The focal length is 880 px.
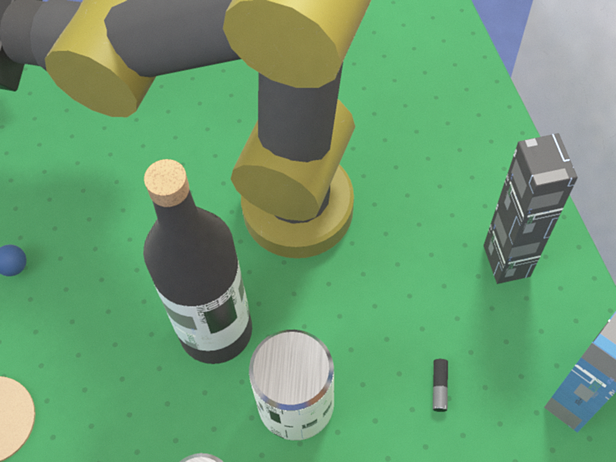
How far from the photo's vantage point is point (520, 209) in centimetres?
78.8

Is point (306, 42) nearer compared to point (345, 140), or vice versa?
point (306, 42)

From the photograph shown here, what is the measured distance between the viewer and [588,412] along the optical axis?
2.596ft

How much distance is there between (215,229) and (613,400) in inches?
17.00

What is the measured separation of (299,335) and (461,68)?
435 millimetres

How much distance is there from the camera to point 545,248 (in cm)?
93.4

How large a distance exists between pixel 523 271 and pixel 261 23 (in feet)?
1.381

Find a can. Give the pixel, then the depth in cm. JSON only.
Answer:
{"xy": [292, 383], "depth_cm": 75.9}

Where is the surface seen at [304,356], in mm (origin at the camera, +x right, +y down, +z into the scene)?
(-3, 110, 770)

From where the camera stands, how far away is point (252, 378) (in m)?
0.763

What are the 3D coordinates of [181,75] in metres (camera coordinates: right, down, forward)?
(-0.151, -0.185, 1.052)

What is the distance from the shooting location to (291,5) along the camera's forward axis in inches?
23.37

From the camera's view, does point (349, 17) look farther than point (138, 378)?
No

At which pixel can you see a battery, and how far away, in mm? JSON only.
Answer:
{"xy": [440, 385], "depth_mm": 853}

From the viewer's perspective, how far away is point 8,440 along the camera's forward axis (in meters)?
0.850

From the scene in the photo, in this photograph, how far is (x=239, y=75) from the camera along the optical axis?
3.445ft

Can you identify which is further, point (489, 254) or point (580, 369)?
point (489, 254)

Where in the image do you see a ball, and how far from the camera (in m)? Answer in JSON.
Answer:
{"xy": [11, 260], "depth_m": 0.910}

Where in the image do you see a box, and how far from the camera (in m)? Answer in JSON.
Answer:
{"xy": [528, 206], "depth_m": 0.768}

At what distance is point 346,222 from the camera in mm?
924

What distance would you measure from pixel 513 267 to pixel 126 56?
427 mm
